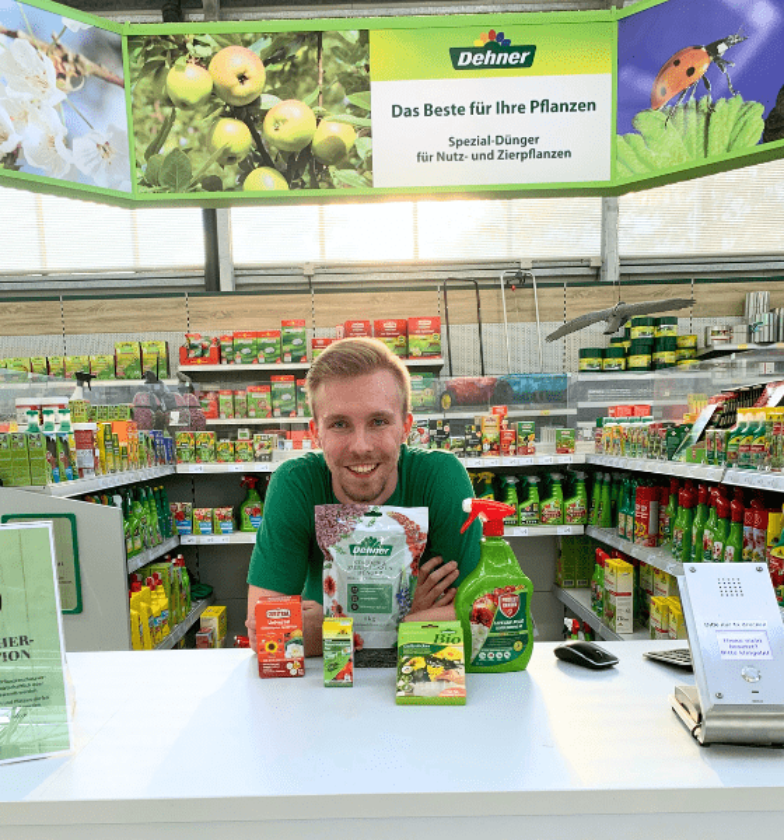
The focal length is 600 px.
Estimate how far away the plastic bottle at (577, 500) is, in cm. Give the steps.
Edge pixels: (575, 470), (575, 524)
Physical span: about 38.4 cm
Apparent span = 524 - 470 = 54 px
Distance from the camera = focal length * physical span / apparent span = 600 * 38.4 / 54 = 426.7 cm
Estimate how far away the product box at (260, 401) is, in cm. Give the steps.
Edge pixels: (259, 385), (259, 418)
Physical span: about 28.8 cm
Apparent span = 418 - 385 = 33 px
Distance from the camera = focal length * physical span / apparent span = 600 * 28.8 / 33 = 523.6 cm
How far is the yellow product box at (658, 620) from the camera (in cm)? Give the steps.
Edge pixels: (659, 595), (659, 639)
Physical span: about 21.1 cm
Apparent span = 639 - 595 = 44 px
Distance from the camera = focal length * physical span / apparent span = 600 * 21.1 / 44 = 287.7 cm
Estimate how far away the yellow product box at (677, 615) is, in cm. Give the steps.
Edge pixels: (674, 596), (678, 639)
Physical span: about 20.1 cm
Apparent span = sqrt((678 - 674)^2 + (639 - 596)^2) = 43 px
Distance from the camera = focal length * physical span / apparent span = 600 * 20.1 / 43 = 280.5 cm
